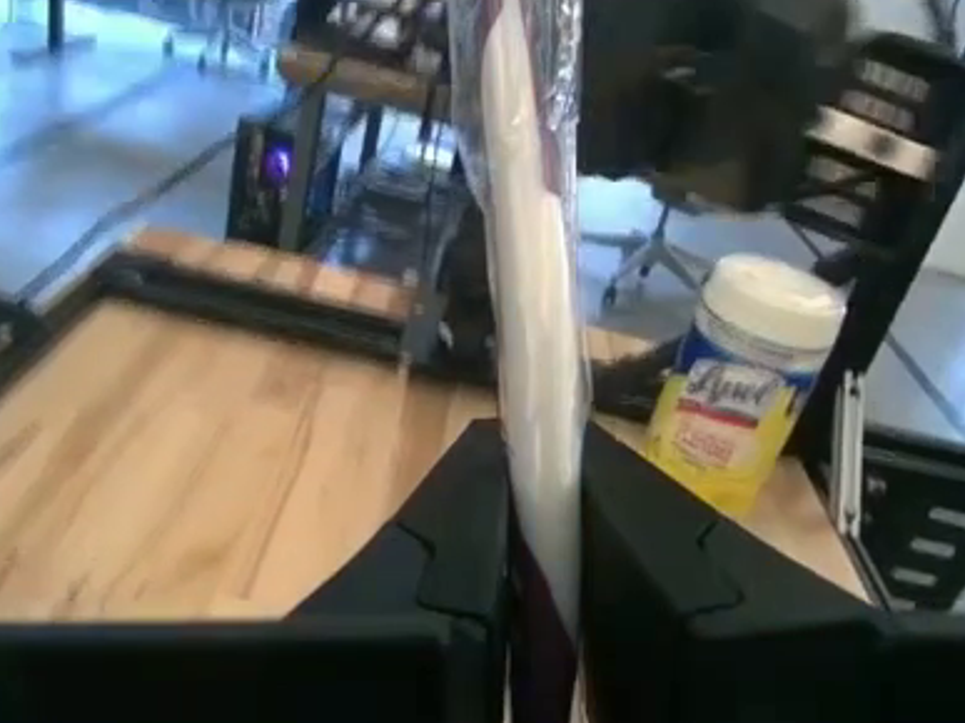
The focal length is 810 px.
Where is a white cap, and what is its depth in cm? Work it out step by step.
Pixel: (764, 292)
Edge pixels: (711, 273), (838, 329)
Apparent span = sqrt((838 - 711)**2 + (329 - 273)**2) = 139 px
Actual span ~ 10.4 cm
Distance from the camera = focal length * actual span / apparent span = 810 * 10.4 / 139 = 60.6 cm
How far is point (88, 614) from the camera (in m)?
0.481
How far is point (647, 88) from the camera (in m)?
0.221
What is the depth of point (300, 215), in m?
2.229
